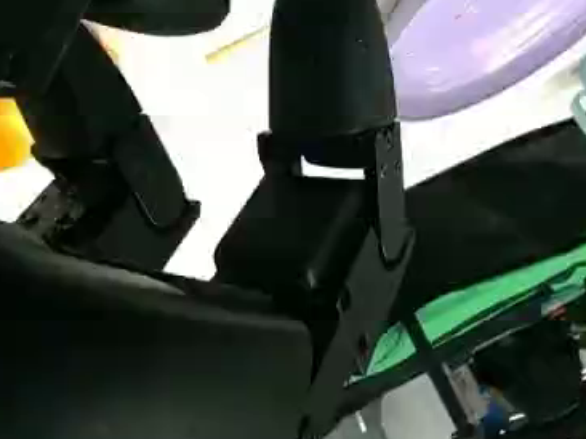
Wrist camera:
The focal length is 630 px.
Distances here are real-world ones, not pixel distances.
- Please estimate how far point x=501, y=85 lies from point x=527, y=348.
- 317 centimetres
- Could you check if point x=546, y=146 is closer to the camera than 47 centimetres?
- no
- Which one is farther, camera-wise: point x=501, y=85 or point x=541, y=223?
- I'd go with point x=541, y=223.
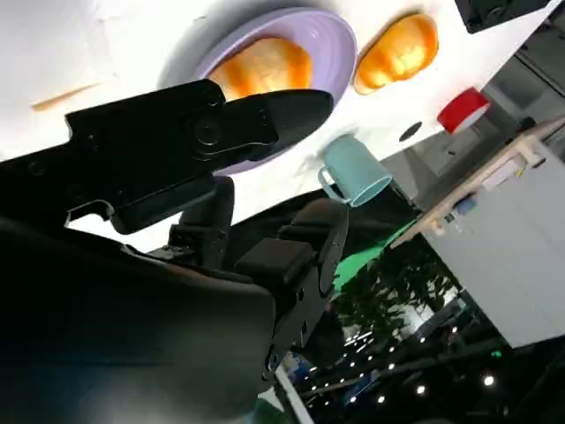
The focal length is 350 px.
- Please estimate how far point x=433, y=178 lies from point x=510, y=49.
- 148 centimetres
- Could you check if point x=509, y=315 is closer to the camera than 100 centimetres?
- no
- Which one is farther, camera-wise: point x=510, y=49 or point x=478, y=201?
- I'd go with point x=478, y=201.
